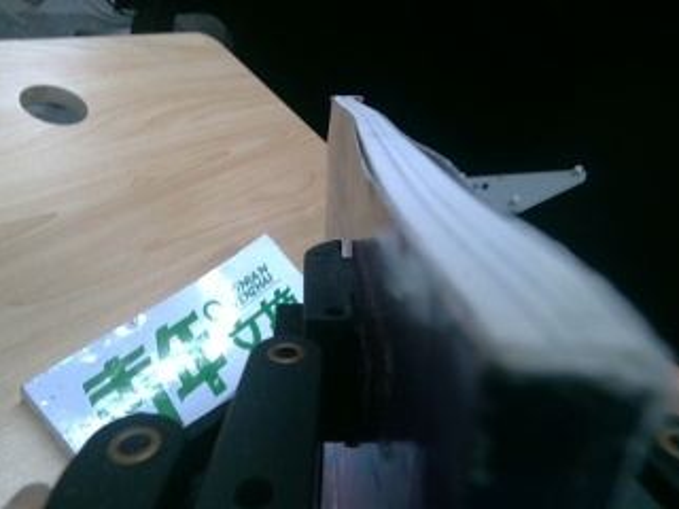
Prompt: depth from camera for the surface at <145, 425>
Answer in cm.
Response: about 6.3 centimeters

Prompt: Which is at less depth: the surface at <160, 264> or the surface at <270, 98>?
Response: the surface at <160, 264>

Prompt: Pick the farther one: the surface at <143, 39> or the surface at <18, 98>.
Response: the surface at <143, 39>

